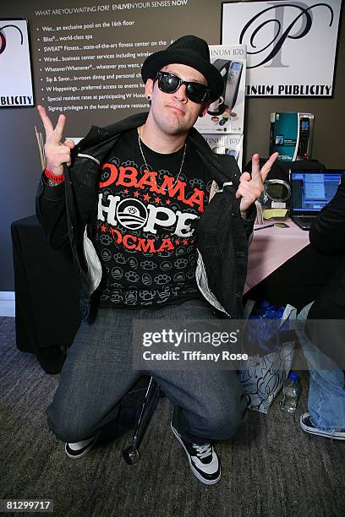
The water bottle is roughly 0.07 m across.
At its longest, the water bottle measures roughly 0.17 m.
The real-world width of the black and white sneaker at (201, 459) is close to 0.10 m.
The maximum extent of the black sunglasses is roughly 0.17 m.
